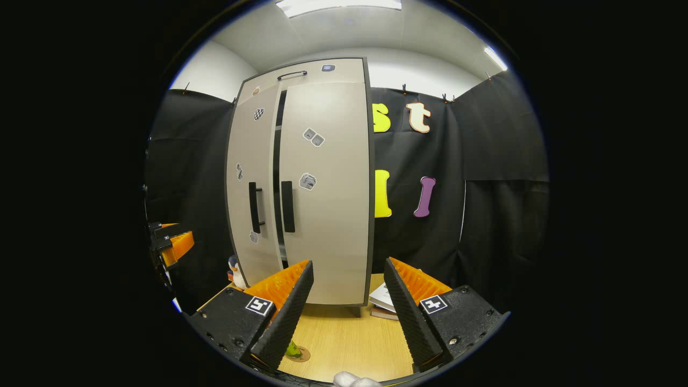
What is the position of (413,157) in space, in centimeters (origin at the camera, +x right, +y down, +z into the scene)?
(44.9, -36.2, 95.3)

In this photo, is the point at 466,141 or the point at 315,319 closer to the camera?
the point at 315,319

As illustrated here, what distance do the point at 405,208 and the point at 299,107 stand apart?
2.895 feet

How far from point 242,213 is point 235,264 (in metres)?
0.364

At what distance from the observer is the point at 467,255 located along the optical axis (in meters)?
0.926

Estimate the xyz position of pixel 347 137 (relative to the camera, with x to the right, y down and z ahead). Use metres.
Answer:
(0.008, -0.205, 0.391)

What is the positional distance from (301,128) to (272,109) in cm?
14.2

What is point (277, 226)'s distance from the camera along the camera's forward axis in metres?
0.424

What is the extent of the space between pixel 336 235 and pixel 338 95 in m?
0.464

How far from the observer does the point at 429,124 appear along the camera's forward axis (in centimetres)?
91.4

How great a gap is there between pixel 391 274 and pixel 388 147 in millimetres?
981

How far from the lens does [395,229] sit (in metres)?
1.014

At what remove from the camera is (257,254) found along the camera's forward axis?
0.459m

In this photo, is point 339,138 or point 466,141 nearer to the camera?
point 339,138

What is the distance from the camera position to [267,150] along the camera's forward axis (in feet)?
1.275

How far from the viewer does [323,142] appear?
0.389m

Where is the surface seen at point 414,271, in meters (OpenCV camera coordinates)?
(0.059, 0.062, 0.117)

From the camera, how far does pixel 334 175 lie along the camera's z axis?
40.4 cm

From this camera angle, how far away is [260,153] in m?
0.393

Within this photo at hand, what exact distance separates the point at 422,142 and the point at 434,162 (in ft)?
0.572

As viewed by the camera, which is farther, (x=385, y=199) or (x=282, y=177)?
(x=385, y=199)
